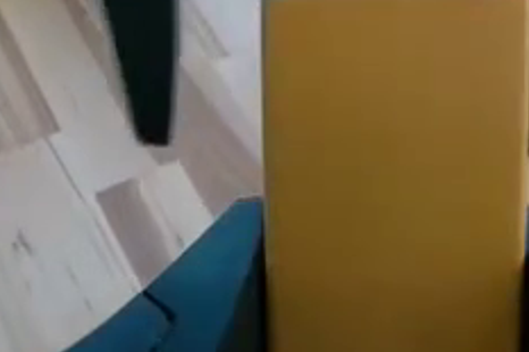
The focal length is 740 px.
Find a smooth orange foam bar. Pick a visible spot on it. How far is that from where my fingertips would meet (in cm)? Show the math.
Where the fingertips would meet: at (373, 231), depth ≈ 10.9 cm
Smooth orange foam bar: at (396, 239), depth ≈ 8.2 cm
Forward = object depth - fingertip depth = 8.2 - 10.9 = -2.7 cm
Right of the fingertips ≈ 0.0 cm
Down from the fingertips ≈ -0.4 cm
Distance = √(forward² + right² + down²) = √((-2.7)² + 0.0² + (-0.4)²) = 2.7 cm
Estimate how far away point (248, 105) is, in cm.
40.3
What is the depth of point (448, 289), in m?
0.08
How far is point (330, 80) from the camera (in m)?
0.08
